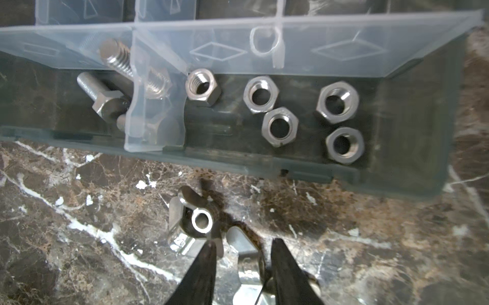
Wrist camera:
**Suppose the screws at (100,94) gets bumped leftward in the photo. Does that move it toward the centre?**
no

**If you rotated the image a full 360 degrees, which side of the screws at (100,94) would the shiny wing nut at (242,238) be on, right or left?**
right

